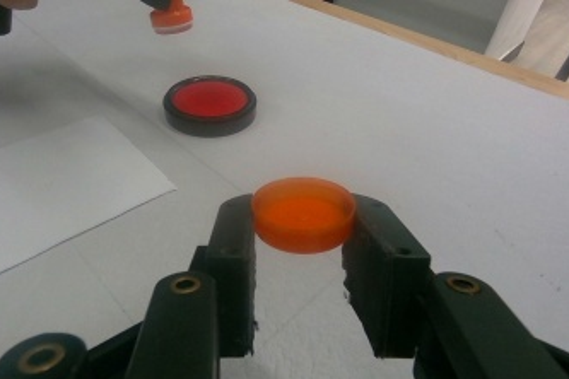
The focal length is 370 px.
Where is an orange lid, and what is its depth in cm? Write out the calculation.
Position in the image: (303, 212)
Edges: (253, 215), (354, 215)
Apparent size = 354 - 253 = 101 px
Real size ~ 2.2 cm
Distance from the camera = focal length * real size / apparent size = 370 * 2.2 / 101 = 8.1 cm
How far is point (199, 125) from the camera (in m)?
0.26
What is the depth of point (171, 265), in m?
0.18
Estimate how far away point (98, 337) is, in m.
0.16
